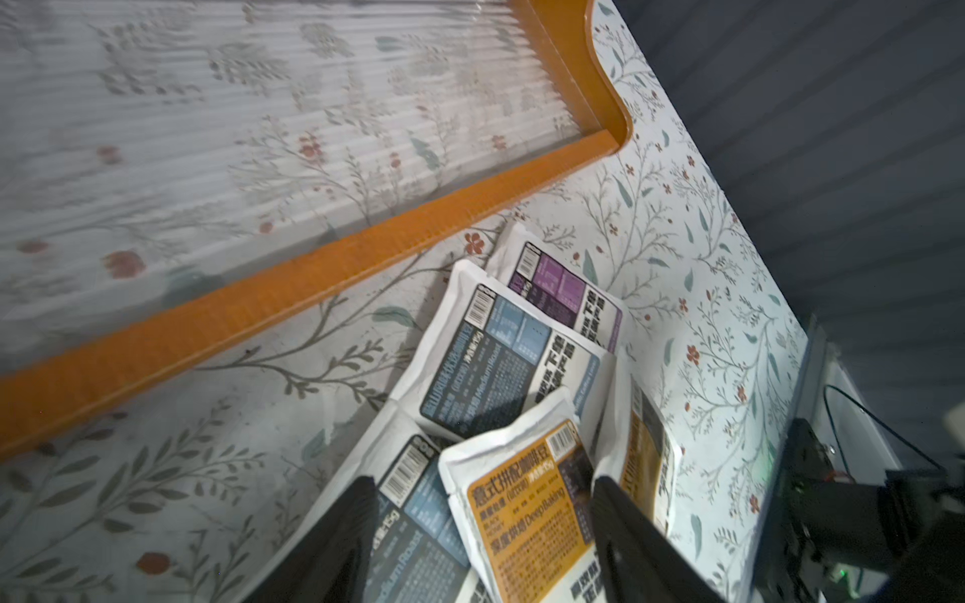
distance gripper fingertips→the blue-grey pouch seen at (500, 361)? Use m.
About 0.104 m
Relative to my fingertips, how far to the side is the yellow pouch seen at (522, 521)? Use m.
Right 0.020 m
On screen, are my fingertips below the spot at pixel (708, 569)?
No
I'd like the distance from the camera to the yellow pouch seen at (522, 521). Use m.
About 0.163 m
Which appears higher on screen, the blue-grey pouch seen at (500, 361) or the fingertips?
The blue-grey pouch seen at (500, 361)
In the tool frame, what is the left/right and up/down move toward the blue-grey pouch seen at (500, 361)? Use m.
Right 0.011 m, down 0.030 m
